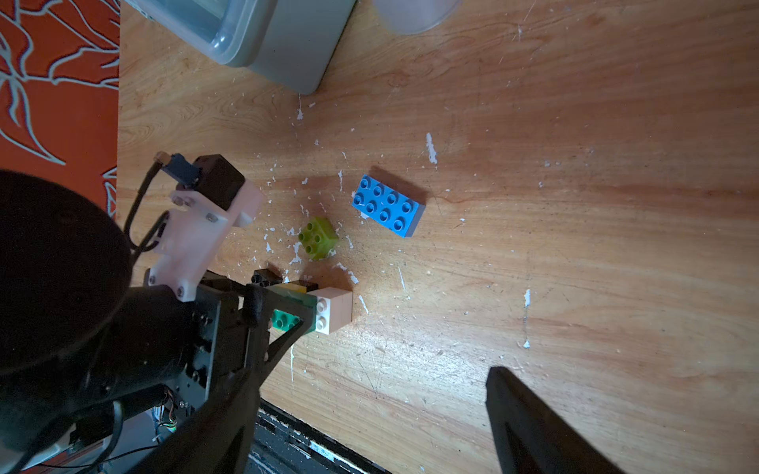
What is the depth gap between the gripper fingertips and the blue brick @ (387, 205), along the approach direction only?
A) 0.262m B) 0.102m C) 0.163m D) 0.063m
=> C) 0.163m
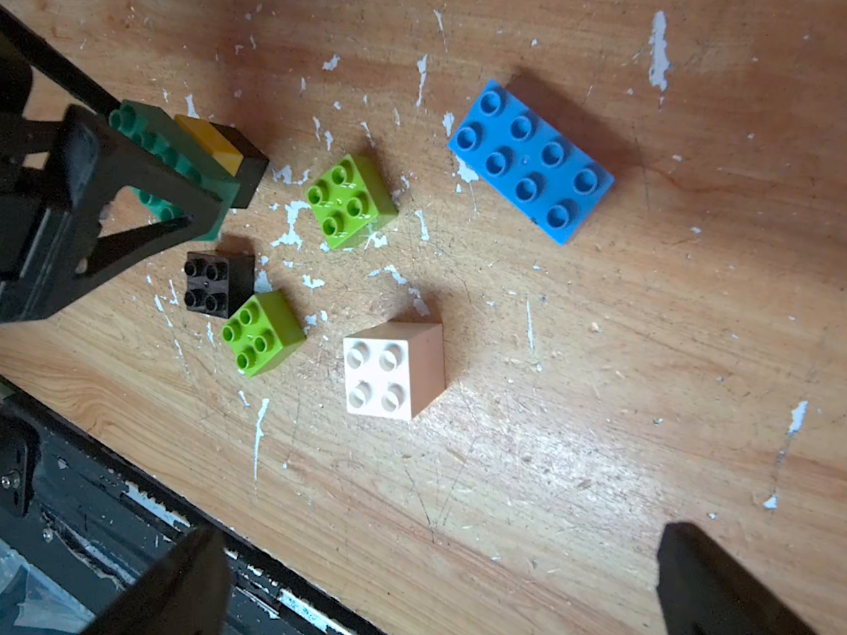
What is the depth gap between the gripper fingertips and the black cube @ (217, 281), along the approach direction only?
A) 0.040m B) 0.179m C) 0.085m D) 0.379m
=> B) 0.179m
